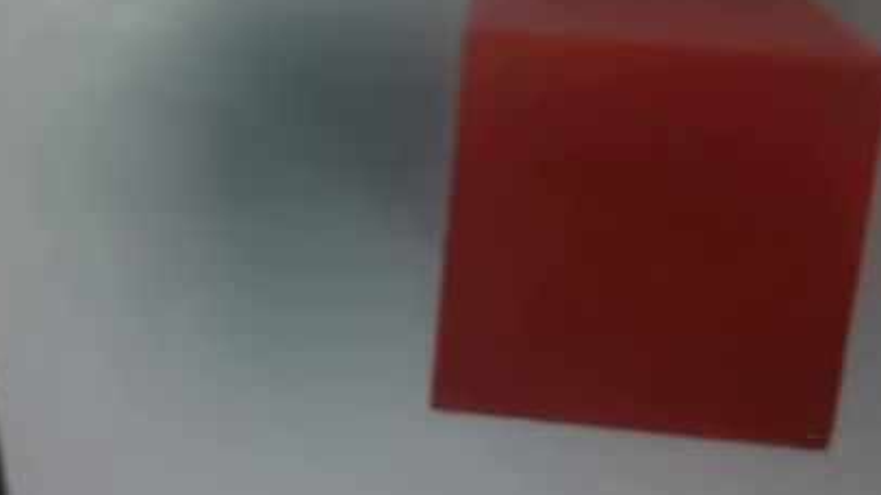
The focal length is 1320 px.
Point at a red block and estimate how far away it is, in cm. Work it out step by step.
Position in the image: (667, 137)
Opposite edges: (454, 180), (864, 223)
Size in pixels = √((864 - 454)² + (223 - 180)²) = 412 px
Physical size ≈ 4.0 cm
Depth = focal length × physical size / size in pixels = 1320 × 4.0 / 412 = 12.8 cm
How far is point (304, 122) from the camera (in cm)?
16.4
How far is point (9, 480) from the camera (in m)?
0.18
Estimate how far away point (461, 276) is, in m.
0.13
